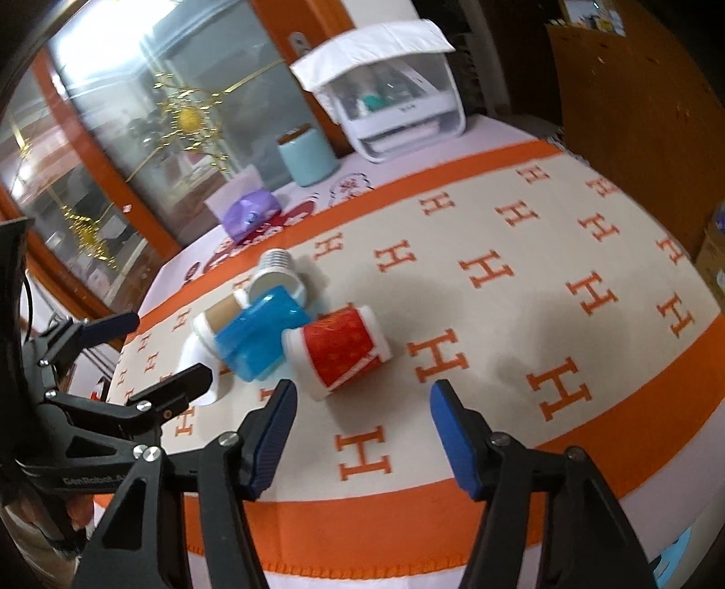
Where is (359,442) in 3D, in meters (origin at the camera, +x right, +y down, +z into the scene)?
(-0.003, 0.111, 0.217)

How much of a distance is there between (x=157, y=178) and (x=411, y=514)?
958 millimetres

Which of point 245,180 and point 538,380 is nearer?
point 538,380

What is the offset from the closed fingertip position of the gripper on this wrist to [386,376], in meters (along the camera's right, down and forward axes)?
(0.019, 0.022, 0.116)

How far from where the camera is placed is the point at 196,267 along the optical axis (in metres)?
0.60

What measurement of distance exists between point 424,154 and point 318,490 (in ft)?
1.88

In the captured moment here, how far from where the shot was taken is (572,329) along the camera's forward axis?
0.19m

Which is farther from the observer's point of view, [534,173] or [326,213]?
[326,213]

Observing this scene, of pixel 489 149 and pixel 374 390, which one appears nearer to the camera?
pixel 374 390

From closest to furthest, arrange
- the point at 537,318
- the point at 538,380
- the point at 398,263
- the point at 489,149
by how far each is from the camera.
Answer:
the point at 538,380 < the point at 537,318 < the point at 398,263 < the point at 489,149

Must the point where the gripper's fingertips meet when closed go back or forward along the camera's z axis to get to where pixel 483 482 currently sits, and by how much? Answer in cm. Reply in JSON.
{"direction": "back", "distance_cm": 6.8}

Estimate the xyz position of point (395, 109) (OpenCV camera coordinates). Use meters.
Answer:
(0.061, -0.386, 0.424)

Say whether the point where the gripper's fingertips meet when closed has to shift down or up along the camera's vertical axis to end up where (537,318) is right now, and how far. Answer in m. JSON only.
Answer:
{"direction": "up", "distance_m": 0.030}

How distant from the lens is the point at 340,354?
0.22m

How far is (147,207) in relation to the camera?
64.4 centimetres

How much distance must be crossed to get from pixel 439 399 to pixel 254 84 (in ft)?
2.55

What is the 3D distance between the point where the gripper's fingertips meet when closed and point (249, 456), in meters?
0.07

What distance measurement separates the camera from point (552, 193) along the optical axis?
0.29 meters

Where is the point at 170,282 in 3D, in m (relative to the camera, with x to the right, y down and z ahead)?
(-0.542, -0.084, 0.640)

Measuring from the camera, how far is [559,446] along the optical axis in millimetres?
149

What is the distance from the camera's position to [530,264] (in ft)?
0.82

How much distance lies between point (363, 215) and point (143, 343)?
1.897ft

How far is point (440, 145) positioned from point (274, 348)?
1.679ft

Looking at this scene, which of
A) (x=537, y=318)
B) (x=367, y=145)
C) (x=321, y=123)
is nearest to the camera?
(x=537, y=318)

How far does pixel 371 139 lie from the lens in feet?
1.59

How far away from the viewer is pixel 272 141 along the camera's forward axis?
61.8 cm

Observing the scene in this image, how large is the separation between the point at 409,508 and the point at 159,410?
0.587 ft
